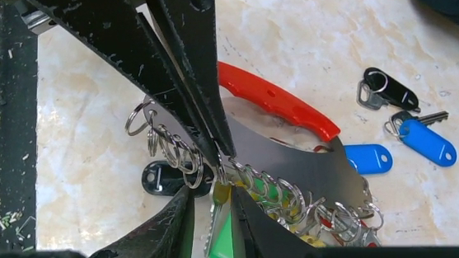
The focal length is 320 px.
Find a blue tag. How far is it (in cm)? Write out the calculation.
Position in the image: (423, 139)
Edge pixels: (401, 125), (455, 161)
Size in the image = sqrt((455 - 401)**2 + (161 - 125)**2) = 65 px
Physical size ~ 4.8 cm
Distance from the camera = focal length * physical size / size in the image = 320 * 4.8 / 65 = 23.6 cm
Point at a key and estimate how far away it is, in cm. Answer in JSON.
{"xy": [216, 211], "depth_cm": 20.3}
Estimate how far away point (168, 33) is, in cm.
9.9
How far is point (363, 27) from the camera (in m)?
0.273
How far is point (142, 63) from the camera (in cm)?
9.8
